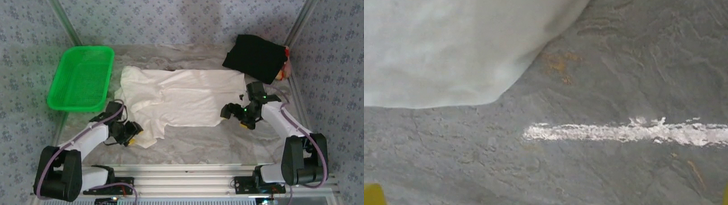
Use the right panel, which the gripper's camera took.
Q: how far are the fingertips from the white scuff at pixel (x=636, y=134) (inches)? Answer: The fingertips are 2.6 in from the white scuff at pixel (x=636, y=134).
